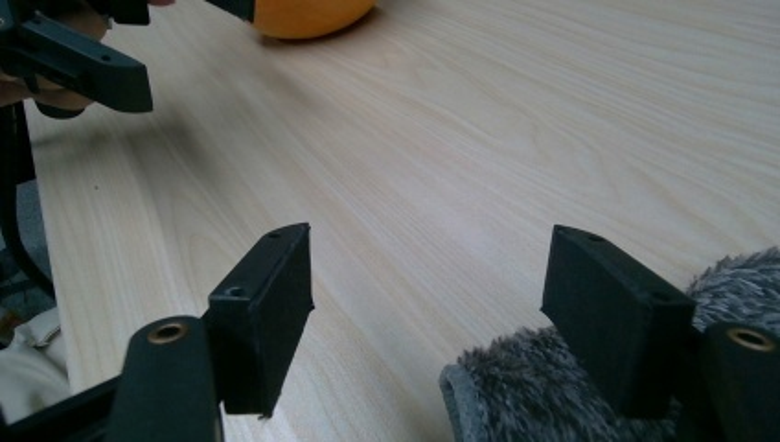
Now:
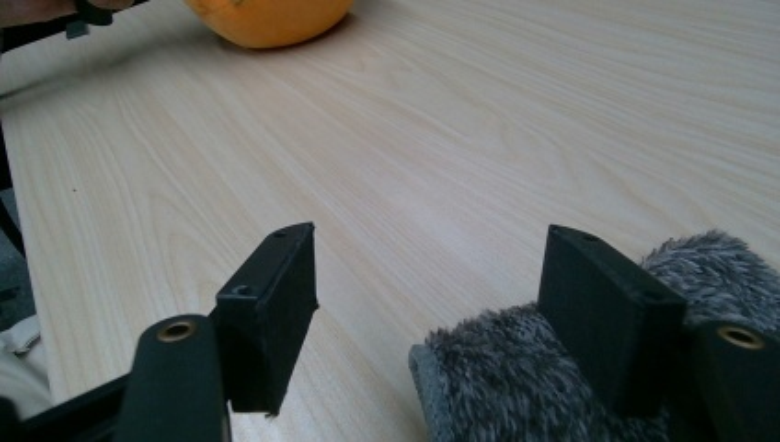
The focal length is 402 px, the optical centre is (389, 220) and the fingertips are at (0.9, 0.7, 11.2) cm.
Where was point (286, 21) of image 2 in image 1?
[308, 10]
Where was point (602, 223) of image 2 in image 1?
[642, 234]
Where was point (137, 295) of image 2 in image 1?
[157, 297]
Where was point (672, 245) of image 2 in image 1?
[728, 264]
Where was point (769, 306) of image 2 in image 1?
out of view
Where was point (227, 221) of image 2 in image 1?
[248, 223]
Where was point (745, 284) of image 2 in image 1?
out of view
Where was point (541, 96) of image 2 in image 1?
[575, 97]
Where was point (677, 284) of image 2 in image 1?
[737, 308]
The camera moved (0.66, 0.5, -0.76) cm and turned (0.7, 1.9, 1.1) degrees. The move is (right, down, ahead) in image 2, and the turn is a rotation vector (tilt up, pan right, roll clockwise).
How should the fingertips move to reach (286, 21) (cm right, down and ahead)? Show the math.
Match in image 1: (308, 10)
Lens distortion: small
With the camera's turn undone = (308, 10) rotated by (-0.7, -1.9, -1.1) degrees = (291, 16)
Shift in x = 291 − 286 = 5 px, too small to triangulate
Depth by eye ≈ 30.9 cm
Right of the camera ≈ -8.0 cm
Down from the camera ≈ -15.5 cm
Offset = (right, down, depth) − fingertips = (-8.0, -15.5, 30.9) − (0.9, 0.7, 11.2) = (-8.9, -16.2, 19.7) cm
Between the fingers? no
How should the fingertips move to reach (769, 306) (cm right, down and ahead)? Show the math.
Match in image 1: out of view, so can't triangulate
Depth by eye ≈ 11.8 cm
Right of the camera = (x − centre x) × depth ÷ focal length = (769 − 389) × 11.8 ÷ 402 = 11.2 cm
Down from the camera = (y − centre y) × depth ÷ focal length = (306 − 220) × 11.8 ÷ 402 = 2.5 cm
Offset = (right, down, depth) − fingertips = (11.2, 2.5, 11.8) − (0.9, 0.7, 11.2) = (10.3, 1.8, 0.6) cm
Between the fingers? no
